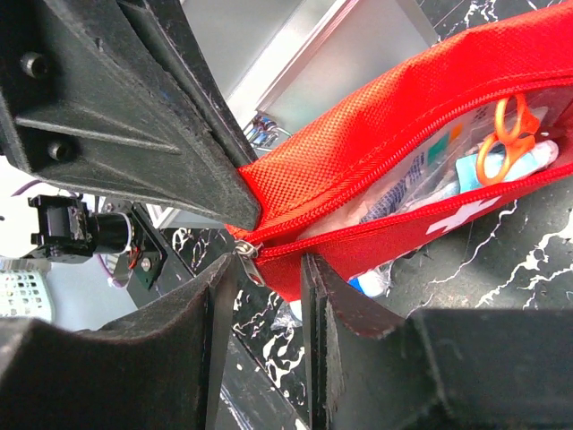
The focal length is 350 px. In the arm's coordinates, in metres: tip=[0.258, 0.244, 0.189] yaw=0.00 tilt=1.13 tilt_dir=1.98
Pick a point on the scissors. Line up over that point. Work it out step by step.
Scissors: pixel (517, 142)
Spot straight below the gripper: (268, 258)
Error right in the image ≈ 0.087 m
Error up in the image ≈ 0.048 m
Image right, in the arm's axes = (cos(yaw), sin(yaw)) = (cos(0.00), sin(0.00)) = (1.000, 0.000)
Image up, in the arm's axes = (-sin(yaw), cos(yaw)) = (0.000, 1.000)
Move = error right · image right + error up · image up = 0.087 · (1.000, 0.000) + 0.048 · (0.000, 1.000) = (0.087, 0.048) m
New position = tip + move = (0.258, 0.244) + (0.087, 0.048) = (0.345, 0.292) m
Length of the move = √(0.087² + 0.048²) = 0.099 m
Lined up already (within 0.02 m)? 0.099 ≥ 0.02, so no
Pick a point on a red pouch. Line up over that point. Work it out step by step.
Red pouch: pixel (331, 161)
Spot straight below the gripper: (268, 258)
Error right in the image ≈ 0.043 m
Error up in the image ≈ 0.031 m
Image right, in the arm's axes = (cos(yaw), sin(yaw)) = (cos(0.00), sin(0.00)) = (1.000, 0.000)
Image up, in the arm's axes = (-sin(yaw), cos(yaw)) = (0.000, 1.000)
Move = error right · image right + error up · image up = 0.043 · (1.000, 0.000) + 0.031 · (0.000, 1.000) = (0.043, 0.031) m
New position = tip + move = (0.258, 0.244) + (0.043, 0.031) = (0.301, 0.275) m
Length of the move = √(0.043² + 0.031²) = 0.053 m
Lined up already (within 0.02 m)? 0.053 ≥ 0.02, so no
